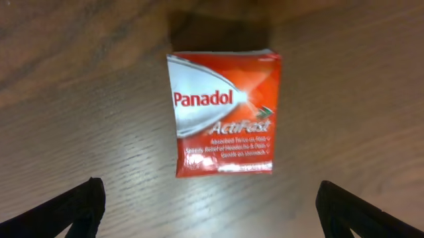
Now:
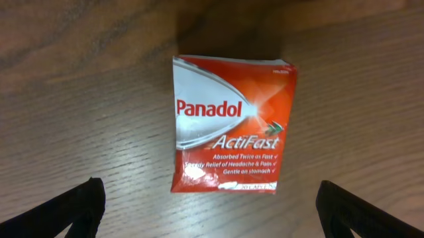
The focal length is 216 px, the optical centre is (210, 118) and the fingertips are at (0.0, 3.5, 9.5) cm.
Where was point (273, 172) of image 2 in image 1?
[268, 153]
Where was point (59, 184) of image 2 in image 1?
[77, 178]
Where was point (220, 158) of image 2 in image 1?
[217, 143]
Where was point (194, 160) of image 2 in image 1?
[194, 146]
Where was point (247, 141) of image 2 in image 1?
[240, 125]
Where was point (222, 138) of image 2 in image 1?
[218, 125]
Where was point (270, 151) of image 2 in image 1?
[263, 133]
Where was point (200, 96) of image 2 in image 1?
[194, 87]
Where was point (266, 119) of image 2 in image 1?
[256, 104]
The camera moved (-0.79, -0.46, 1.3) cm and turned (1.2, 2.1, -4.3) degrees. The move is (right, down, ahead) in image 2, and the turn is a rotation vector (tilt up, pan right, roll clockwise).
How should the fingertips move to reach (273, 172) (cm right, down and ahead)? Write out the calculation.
Match in image 1: (268, 153)
Lens distortion: small
Without the rotation = (268, 153) rotated by (-1.2, -2.1, 4.3) degrees = (257, 161)
Parallax in x = 257 − 273 = -16 px
Pixels from centre = 257 − 210 = 47 px
Depth = (focal length × move right − pixels from centre × move ahead) ÷ parallax = (216 × (-0.79) − 47 × 1.3) ÷ (-16) = (-170.64 − 61.1) ÷ (-16) = -231.74 ÷ (-16) = 14.5 cm
Right of the camera = (x − centre x) × depth ÷ focal length = (273 − 210) × 14.5 ÷ 216 = 4.2 cm
Down from the camera = (y − centre y) × depth ÷ focal length = (172 − 118) × 14.5 ÷ 216 = 3.6 cm
From the fingertips = (right, down, depth) − fingertips = (4.2, 3.6, 14.5) − (0.0, 3.5, 9.5) = (4.2, 0.1, 5.0) cm
Would closing now pinch that exact spot? no
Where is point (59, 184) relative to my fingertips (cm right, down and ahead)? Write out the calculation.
Match in image 1: (77, 178)
Lens distortion: small
Without the rotation = (77, 178) rotated by (-1.2, -2.1, 4.3) degrees = (61, 174)
Parallax in y = 174 − 184 = -10 px
Pixels from centre = 174 − 118 = 56 px
Depth = (focal length × move down − pixels from centre × move ahead) ÷ parallax = (216 × (-0.46) − 56 × 1.3) ÷ (-10) = (-99.36 − 72.8) ÷ (-10) = -172.16 ÷ (-10) = 17.2 cm
Right of the camera ≈ -12.2 cm
Down from the camera ≈ 5.4 cm
From the fingertips = (right, down, depth) − fingertips = (-12.2, 5.4, 17.2) − (0.0, 3.5, 9.5) = (-12.2, 1.9, 7.7) cm
Would closing now pinch that exact spot? no
